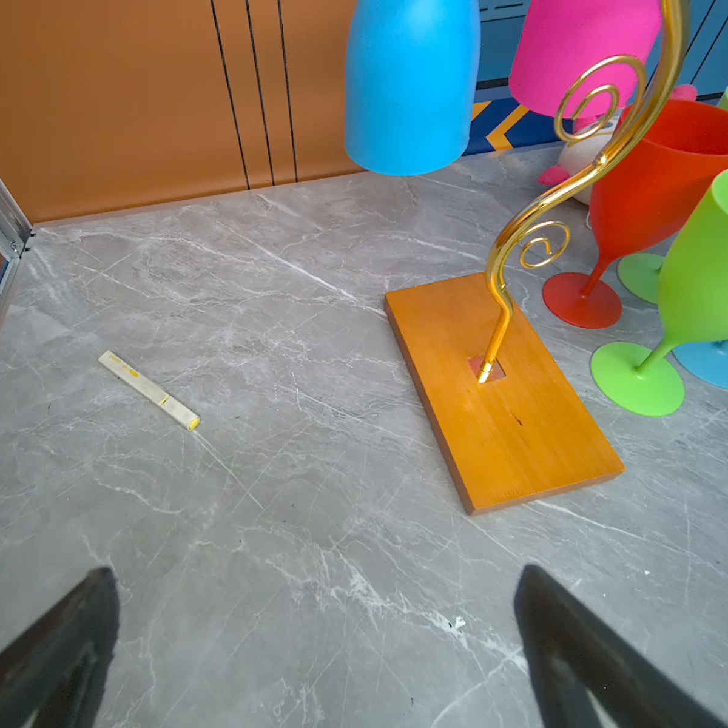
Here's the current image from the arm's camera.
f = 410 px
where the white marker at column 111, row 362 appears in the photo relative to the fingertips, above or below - above
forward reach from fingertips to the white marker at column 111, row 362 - 30.4 cm
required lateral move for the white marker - left
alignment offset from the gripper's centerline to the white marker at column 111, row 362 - left by 20.2 cm, down by 10.0 cm
